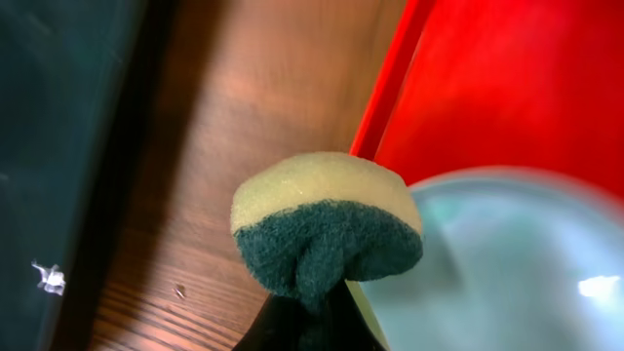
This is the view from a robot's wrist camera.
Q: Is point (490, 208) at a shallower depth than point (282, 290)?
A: no
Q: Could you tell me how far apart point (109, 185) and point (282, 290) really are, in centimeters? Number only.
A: 14.4
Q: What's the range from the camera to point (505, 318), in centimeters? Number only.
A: 15.9
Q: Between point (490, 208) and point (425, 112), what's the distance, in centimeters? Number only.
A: 5.9
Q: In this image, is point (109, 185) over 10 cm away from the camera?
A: yes
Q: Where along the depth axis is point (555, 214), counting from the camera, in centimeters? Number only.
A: 15.9
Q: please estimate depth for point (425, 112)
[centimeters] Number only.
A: 16.5
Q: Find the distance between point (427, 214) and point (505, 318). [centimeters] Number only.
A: 6.5
